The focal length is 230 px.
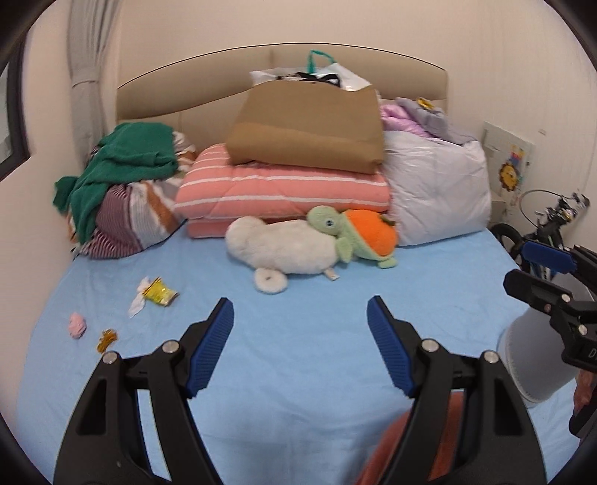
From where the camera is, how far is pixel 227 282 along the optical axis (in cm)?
53.8

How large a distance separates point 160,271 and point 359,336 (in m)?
0.552

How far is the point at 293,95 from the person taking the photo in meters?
0.599

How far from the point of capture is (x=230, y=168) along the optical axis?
0.598 metres

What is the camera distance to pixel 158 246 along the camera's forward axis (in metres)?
0.658

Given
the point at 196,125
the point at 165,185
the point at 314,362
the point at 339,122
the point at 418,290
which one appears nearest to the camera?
the point at 314,362

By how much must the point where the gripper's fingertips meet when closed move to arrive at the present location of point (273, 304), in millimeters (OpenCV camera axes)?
(-58, 102, 359)

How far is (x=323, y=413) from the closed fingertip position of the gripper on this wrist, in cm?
30.9

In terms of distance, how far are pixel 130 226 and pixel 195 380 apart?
677 mm

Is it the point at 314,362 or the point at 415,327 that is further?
the point at 415,327

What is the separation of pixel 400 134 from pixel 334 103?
21.7cm

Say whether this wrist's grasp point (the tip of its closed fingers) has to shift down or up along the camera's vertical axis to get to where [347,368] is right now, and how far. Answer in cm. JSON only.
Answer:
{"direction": "down", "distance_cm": 19.7}

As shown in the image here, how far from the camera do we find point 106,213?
51.6 cm

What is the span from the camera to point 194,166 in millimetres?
625

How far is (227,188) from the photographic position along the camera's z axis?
1.863 ft

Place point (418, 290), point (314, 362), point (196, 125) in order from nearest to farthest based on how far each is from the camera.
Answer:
point (314, 362)
point (418, 290)
point (196, 125)

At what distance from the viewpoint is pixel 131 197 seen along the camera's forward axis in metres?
0.522

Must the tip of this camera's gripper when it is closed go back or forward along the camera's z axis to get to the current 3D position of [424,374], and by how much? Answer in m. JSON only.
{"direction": "back", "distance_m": 0.069}

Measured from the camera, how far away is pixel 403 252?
24.22 inches

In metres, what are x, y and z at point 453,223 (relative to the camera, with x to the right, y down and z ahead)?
(0.472, -0.058, 0.592)

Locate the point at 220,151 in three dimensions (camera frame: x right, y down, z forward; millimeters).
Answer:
(-267, -305, 693)

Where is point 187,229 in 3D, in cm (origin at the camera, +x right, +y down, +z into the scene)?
(-39.0, -4.4, 72.1)

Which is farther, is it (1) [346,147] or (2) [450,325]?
(1) [346,147]

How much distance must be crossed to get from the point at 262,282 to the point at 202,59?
3.244 ft

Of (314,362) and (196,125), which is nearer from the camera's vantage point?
(314,362)

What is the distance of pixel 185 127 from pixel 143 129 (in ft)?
0.776

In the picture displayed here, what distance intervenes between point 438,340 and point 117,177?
0.991 metres
